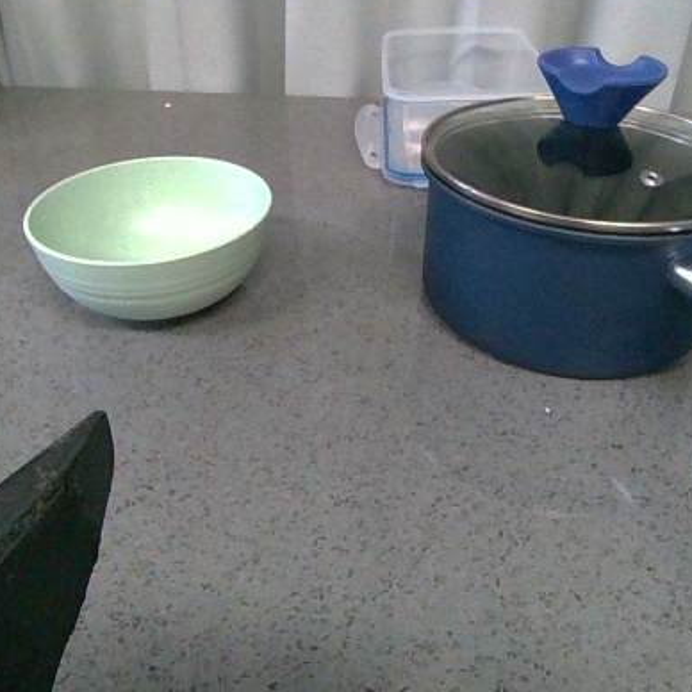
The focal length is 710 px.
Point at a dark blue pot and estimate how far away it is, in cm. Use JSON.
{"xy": [585, 254], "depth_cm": 30.5}
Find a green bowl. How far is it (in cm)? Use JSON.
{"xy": [148, 236], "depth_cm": 44.3}
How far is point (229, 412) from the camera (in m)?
0.328
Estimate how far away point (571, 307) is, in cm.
32.3
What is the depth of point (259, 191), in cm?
41.3
